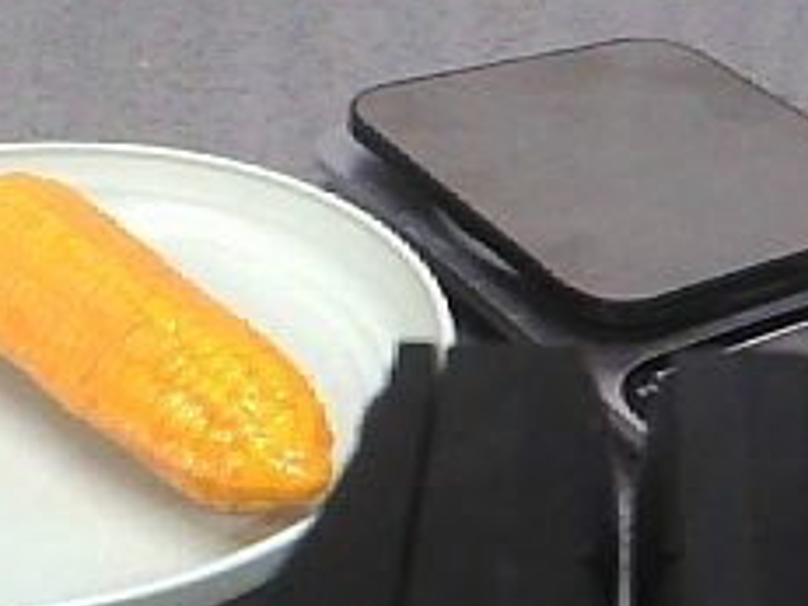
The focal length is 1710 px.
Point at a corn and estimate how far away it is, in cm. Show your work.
Location: (26, 264)
Opposite edges: (82, 416), (185, 278)
Span in the image = sqrt((185 - 82)^2 + (416 - 278)^2) = 172 px
True span ≈ 3.8 cm
Depth = focal length * true span / span in the image = 1710 * 3.8 / 172 = 37.8 cm
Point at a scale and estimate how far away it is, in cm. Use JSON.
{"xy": [617, 201], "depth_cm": 47.8}
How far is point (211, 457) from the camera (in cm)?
36.7
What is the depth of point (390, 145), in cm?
50.1
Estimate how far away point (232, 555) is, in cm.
37.2
